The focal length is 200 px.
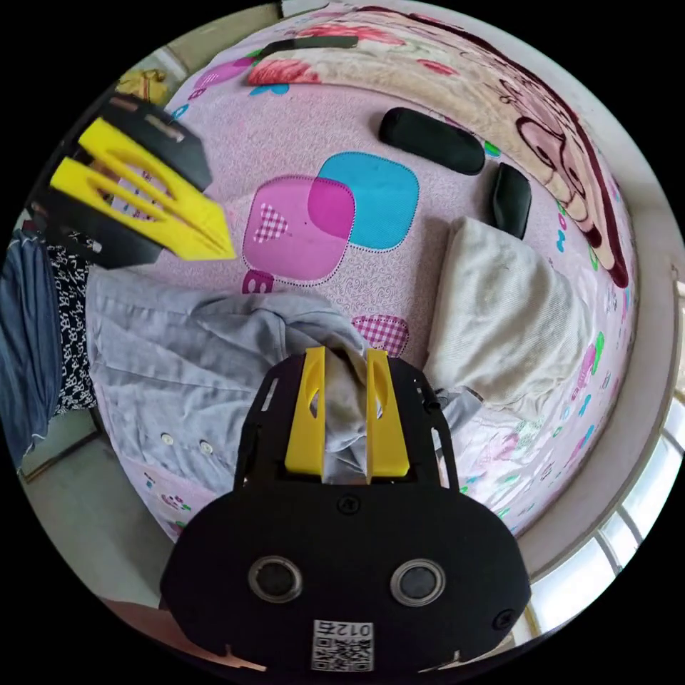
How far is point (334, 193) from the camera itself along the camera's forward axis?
0.672ft

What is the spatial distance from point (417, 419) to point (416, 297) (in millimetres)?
205

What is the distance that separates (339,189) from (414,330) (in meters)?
0.21

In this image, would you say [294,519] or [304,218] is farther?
[304,218]

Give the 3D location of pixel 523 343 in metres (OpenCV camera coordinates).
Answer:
(0.253, -0.005, 0.213)

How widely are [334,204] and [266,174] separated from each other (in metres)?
0.10

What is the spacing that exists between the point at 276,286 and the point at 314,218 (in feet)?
0.32

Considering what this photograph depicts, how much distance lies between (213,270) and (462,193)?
36.7cm

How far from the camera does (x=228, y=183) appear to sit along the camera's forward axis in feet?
0.62

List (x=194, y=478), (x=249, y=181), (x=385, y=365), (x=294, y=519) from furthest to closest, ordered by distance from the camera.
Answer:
(x=194, y=478) → (x=249, y=181) → (x=385, y=365) → (x=294, y=519)

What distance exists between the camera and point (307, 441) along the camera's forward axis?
6.6 cm

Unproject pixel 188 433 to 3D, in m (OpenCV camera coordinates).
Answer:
(-0.267, 0.148, 0.260)

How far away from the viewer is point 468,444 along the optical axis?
31.7 centimetres

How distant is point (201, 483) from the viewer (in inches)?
11.47

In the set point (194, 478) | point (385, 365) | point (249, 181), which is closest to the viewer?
point (385, 365)

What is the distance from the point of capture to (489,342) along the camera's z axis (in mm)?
233

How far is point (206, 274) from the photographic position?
0.22 m

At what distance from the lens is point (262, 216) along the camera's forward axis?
208 mm

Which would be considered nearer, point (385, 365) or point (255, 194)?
point (385, 365)

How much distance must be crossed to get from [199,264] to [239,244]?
0.07m

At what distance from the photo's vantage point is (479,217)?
0.717 feet

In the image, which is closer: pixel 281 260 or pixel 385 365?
pixel 385 365

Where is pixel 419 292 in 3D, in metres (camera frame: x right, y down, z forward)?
(0.098, -0.070, 0.243)
